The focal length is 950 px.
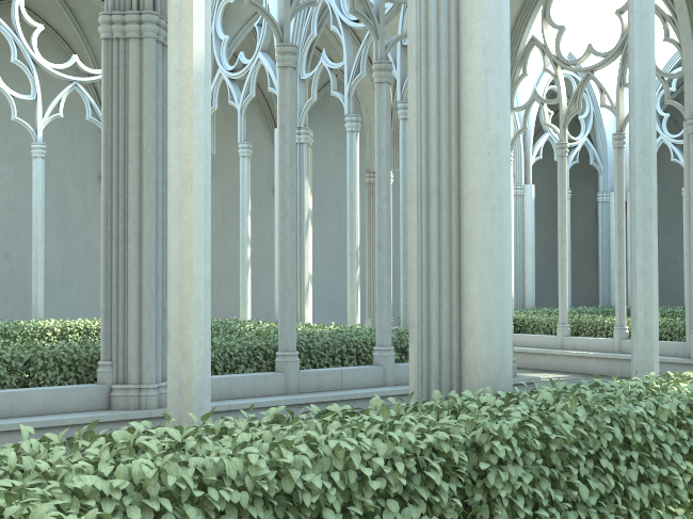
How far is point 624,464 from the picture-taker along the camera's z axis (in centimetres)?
444

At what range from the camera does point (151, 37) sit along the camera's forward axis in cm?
894

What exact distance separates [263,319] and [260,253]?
1698 mm

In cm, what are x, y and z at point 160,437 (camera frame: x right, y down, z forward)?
(-73, 70, 376)

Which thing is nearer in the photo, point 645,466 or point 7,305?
point 645,466

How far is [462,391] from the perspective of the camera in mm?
5100

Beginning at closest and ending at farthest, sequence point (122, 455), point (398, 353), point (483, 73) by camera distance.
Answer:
point (122, 455), point (483, 73), point (398, 353)

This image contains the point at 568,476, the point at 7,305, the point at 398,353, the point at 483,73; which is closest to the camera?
the point at 568,476

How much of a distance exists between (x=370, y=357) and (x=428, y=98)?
619cm

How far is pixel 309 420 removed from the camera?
4264mm

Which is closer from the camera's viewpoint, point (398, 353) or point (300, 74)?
point (398, 353)

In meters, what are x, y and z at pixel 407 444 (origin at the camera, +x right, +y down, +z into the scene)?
(0.24, 0.74, 3.75)

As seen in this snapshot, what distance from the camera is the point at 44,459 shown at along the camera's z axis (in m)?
3.08

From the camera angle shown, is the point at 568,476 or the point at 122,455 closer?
the point at 122,455

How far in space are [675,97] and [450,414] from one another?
2623 centimetres

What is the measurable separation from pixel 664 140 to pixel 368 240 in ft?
30.5

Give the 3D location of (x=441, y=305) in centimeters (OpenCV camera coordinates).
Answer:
(52, 25, 512)

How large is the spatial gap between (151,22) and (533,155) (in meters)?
16.7

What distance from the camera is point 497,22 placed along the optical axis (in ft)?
16.7

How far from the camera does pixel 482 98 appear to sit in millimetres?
5065

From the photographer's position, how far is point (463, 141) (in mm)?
5120

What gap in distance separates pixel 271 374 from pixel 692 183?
7.86 metres

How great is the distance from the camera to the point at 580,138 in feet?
83.0
